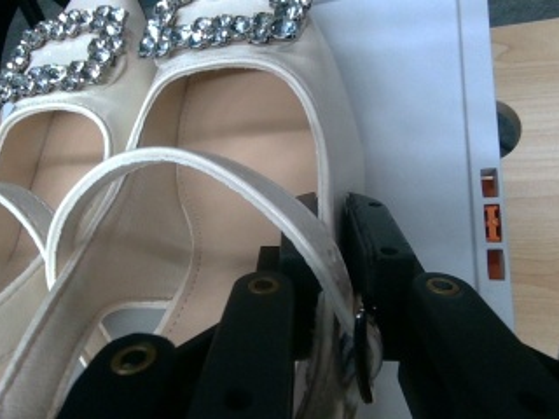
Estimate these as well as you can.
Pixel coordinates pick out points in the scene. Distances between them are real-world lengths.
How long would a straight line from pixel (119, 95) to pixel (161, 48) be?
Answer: 2.5 centimetres
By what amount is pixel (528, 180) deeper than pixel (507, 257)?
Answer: 15.2 centimetres
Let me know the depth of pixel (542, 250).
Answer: 25.7 centimetres
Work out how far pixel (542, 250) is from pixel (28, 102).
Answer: 31.0 centimetres
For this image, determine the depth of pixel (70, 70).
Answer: 14.9 centimetres
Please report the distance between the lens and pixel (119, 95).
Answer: 14.7 centimetres
